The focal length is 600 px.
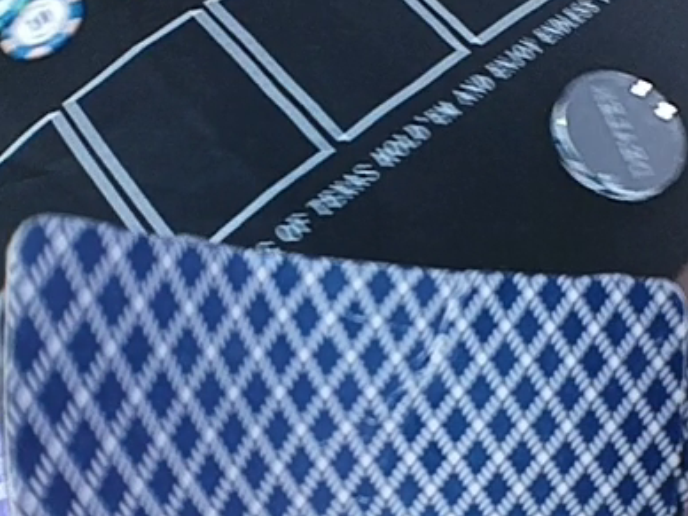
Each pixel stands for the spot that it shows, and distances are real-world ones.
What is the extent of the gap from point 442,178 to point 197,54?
11.7 cm

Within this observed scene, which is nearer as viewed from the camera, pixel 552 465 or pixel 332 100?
pixel 552 465

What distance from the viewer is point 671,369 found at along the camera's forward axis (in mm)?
53

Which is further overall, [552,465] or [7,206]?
[7,206]

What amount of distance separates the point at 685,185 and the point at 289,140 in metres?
0.172

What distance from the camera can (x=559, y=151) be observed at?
9.34 inches

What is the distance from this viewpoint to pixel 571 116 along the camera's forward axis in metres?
0.237

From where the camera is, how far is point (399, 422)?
51 millimetres

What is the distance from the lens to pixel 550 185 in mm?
233

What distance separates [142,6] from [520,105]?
176mm

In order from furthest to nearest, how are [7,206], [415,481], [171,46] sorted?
1. [171,46]
2. [7,206]
3. [415,481]

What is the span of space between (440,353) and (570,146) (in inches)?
8.21

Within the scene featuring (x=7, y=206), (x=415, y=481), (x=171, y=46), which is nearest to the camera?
(x=415, y=481)

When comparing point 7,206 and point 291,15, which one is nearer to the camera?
point 7,206

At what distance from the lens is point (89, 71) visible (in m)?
0.242

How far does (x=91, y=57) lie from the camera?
24.4 cm

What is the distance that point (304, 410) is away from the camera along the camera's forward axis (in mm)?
50

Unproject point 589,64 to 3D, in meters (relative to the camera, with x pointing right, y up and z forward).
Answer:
(0.110, 0.089, 0.249)

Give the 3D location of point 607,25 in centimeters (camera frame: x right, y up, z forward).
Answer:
(12.4, 11.3, 25.5)

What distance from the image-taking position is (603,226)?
0.229 m

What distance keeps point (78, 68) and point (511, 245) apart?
0.658 ft

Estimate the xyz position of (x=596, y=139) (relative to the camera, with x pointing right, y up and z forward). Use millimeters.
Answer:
(105, 51, 234)
